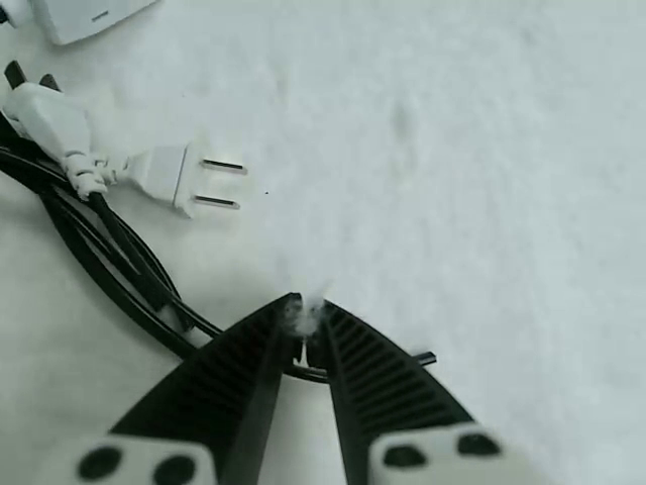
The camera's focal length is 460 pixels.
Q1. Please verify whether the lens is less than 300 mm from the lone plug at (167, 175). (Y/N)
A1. Y

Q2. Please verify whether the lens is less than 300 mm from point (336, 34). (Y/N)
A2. Y

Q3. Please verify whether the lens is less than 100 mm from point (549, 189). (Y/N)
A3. N

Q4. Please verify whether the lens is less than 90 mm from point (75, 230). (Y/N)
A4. N

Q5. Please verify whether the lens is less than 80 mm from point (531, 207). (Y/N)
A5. N

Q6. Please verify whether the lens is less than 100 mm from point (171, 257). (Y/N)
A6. N

